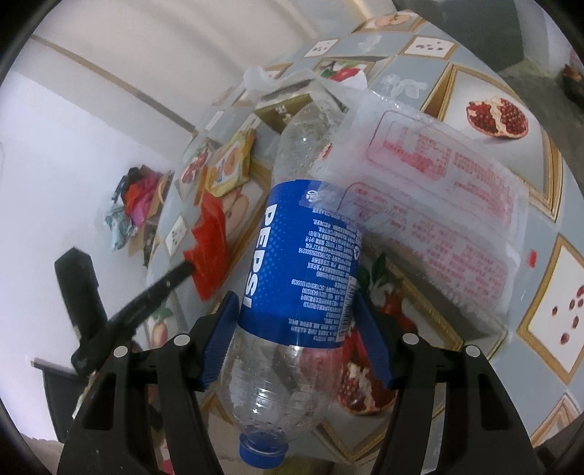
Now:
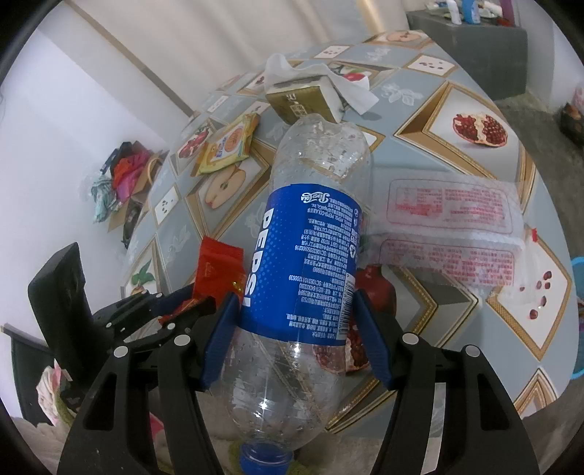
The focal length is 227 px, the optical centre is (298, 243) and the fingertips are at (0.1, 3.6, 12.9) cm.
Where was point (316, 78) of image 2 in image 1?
[304, 83]
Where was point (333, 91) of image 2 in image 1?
[327, 96]
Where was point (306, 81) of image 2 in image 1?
[293, 89]
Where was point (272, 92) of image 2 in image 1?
[261, 107]
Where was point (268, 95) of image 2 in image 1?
[256, 110]
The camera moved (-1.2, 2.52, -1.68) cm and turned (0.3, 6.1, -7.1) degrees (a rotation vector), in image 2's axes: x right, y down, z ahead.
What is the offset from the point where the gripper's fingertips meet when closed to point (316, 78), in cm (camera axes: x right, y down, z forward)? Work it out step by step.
In image 1: (304, 83)
Lens distortion: too large to triangulate
Depth ≈ 17.3 cm
Right of the camera ≈ 1.7 cm
Down from the camera ≈ -15.7 cm
Offset = (right, down, depth) - fingertips = (1.7, -15.7, 17.3) - (0.1, 3.6, 12.9) = (1.6, -19.3, 4.4) cm
Is that point where the fingertips would close? no
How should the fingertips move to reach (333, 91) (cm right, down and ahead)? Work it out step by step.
In image 1: (327, 96)
Lens distortion: significant, but it mostly cancels in the depth
Corrected for the turn = (327, 96) rotated by (-0.3, -6.1, 7.1) degrees = (320, 103)
Disparity in x = 320 - 333 = -13 px
Pixels from centre = 320 - 298 = 22 px
Depth = (focal length · move right - pixels from centre · move ahead) / disparity = (227 · (-1.2) - 22 · (-1.68)) / (-13) = (-272.4 - (-36.96)) / (-13) = -235.44 / (-13) = 18.1 cm
Right of the camera ≈ 3.4 cm
Down from the camera ≈ -14.5 cm
Offset = (right, down, depth) - fingertips = (3.4, -14.5, 18.1) - (0.1, 3.6, 12.9) = (3.3, -18.1, 5.2) cm
Is that point where the fingertips would close? no
